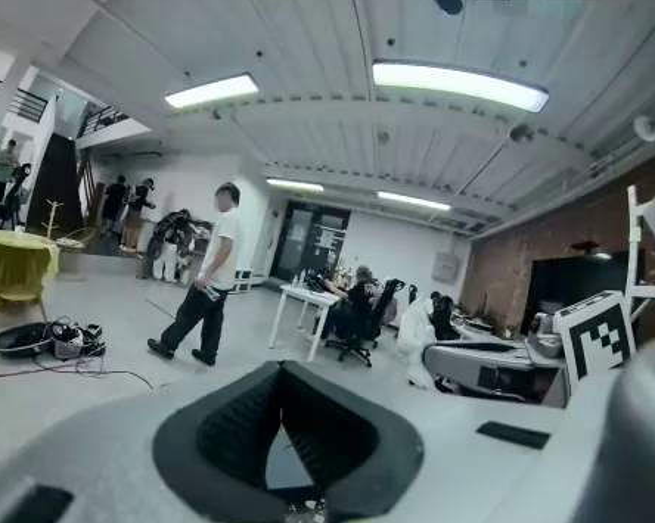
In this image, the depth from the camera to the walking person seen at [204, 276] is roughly 1.39 meters.
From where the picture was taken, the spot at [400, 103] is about 2.06 meters away.
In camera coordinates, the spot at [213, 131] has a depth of 3.20 meters.
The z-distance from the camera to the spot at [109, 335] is 1.33 meters.
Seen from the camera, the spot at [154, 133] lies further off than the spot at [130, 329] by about 1.46 meters.
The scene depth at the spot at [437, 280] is 5.19 meters.
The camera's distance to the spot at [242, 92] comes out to 1.63 meters.
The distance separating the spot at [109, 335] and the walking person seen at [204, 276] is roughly 1.17 meters.
